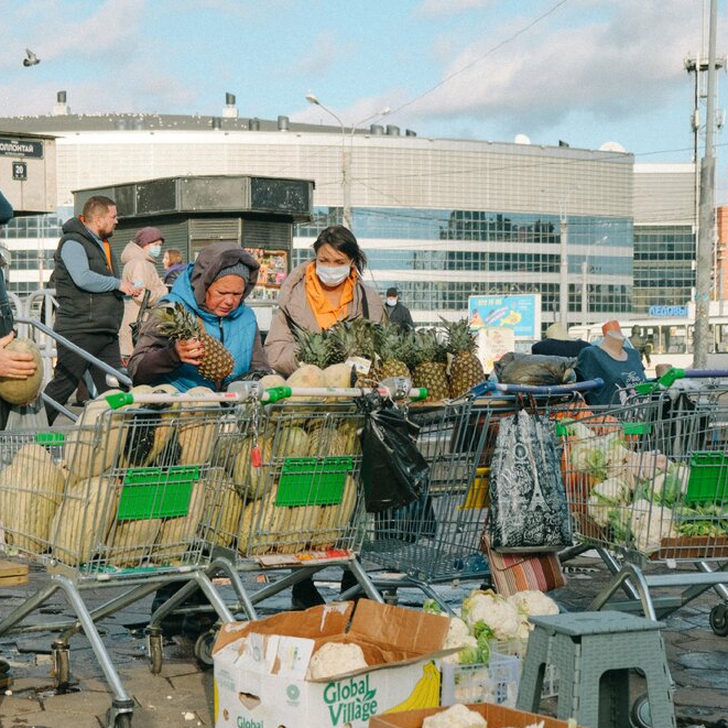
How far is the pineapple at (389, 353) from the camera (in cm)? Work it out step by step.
Opposite edges: (382, 324), (382, 381)
Actual size ≈ 25.7 cm
Size in the image = 381 - 324 = 57 px
Focal length ≈ 1290 px
Depth = focal length · actual size / size in the image = 1290 · 25.7 / 57 = 581.6 cm
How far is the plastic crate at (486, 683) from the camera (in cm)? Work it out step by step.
Opposite edges: (441, 680), (519, 680)
Actual size ≈ 30.0 cm
Size in the image = 519 - 441 = 78 px
Depth = focal length · actual size / size in the image = 1290 · 30.0 / 78 = 496.2 cm
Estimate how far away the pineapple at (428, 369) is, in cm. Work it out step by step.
Opposite edges: (425, 328), (430, 401)
Actual size ≈ 33.3 cm
Size in the image = √((430 - 425)² + (401 - 328)²) = 73 px
Depth = focal length · actual size / size in the image = 1290 · 33.3 / 73 = 588.5 cm
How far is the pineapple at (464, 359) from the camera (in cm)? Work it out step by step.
Opposite edges: (464, 319), (466, 393)
Actual size ≈ 33.7 cm
Size in the image = √((466 - 464)² + (393 - 319)²) = 74 px
Depth = focal length · actual size / size in the image = 1290 · 33.7 / 74 = 587.5 cm
